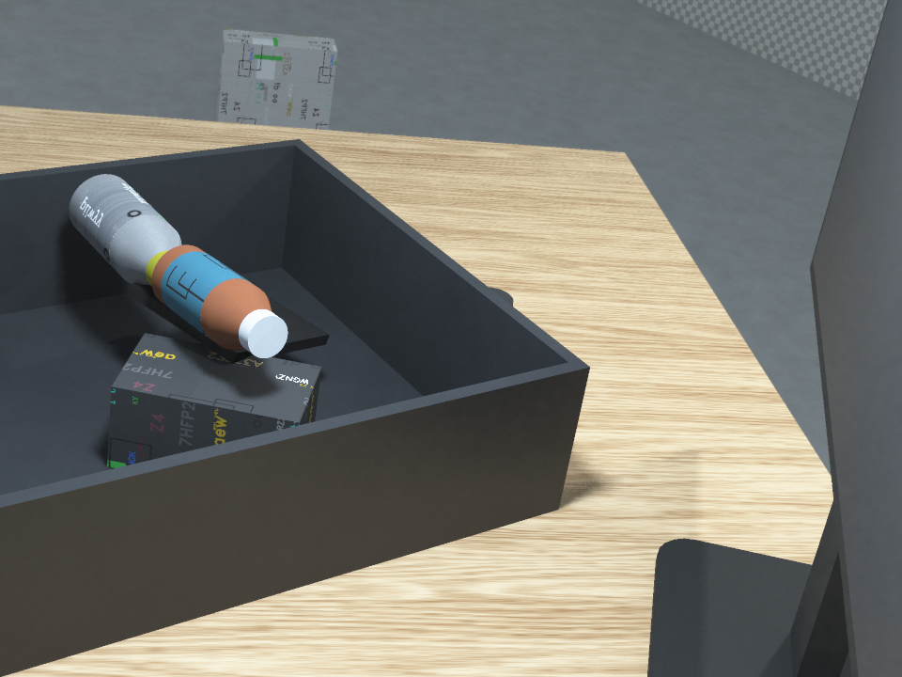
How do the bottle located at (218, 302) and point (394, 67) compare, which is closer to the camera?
The bottle located at (218, 302).
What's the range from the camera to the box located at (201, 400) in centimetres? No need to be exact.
Approximately 105 cm.
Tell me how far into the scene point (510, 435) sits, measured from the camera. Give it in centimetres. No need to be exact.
Approximately 105 cm.
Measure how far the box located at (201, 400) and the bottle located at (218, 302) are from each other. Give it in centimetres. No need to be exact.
Approximately 7 cm.
